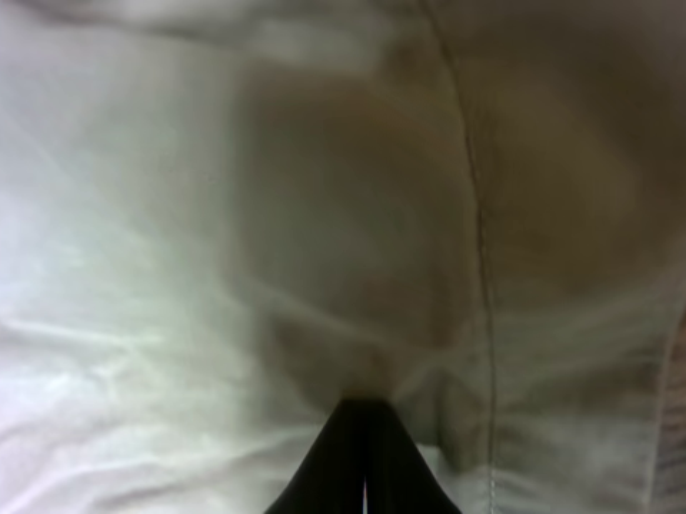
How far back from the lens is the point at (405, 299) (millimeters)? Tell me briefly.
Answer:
Approximately 90mm.
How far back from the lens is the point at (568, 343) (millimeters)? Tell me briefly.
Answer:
Approximately 87mm.
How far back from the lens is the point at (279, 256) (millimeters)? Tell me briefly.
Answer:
Approximately 94mm.
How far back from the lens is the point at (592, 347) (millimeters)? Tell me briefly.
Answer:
Approximately 86mm.
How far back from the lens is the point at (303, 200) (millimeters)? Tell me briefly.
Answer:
Approximately 89mm.
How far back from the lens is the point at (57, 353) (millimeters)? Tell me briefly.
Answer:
Approximately 119mm.
